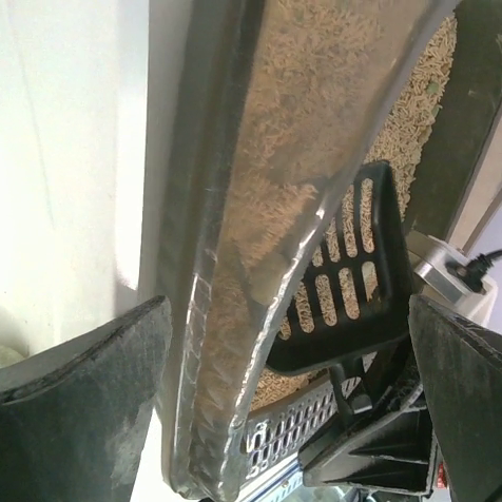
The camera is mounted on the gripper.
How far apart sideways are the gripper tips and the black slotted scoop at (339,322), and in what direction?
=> Approximately 0.03 m to the right.
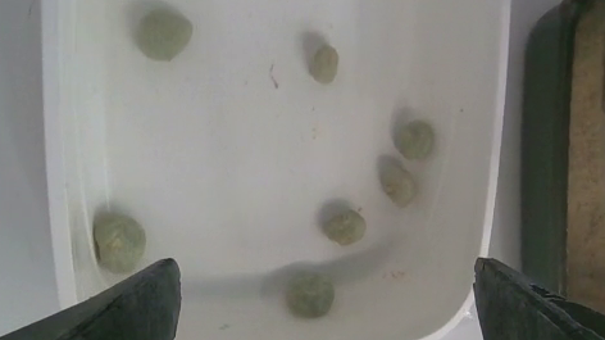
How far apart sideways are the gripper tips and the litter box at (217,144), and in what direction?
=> Approximately 0.08 m to the left.
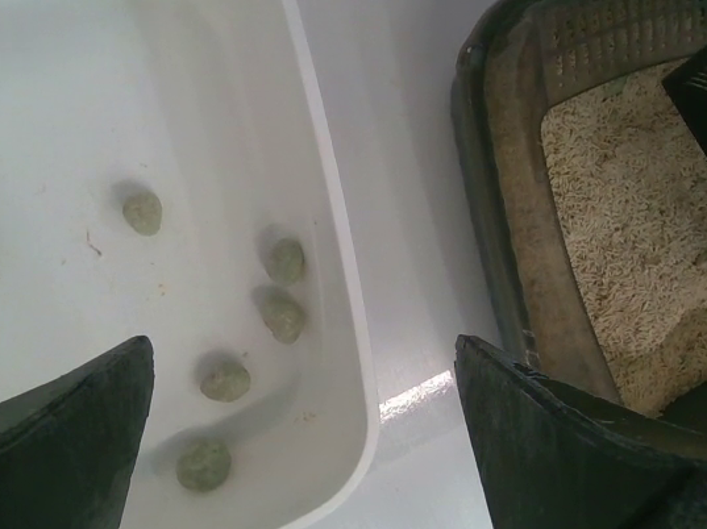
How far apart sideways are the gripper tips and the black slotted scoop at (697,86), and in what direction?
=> Approximately 0.27 m to the right.
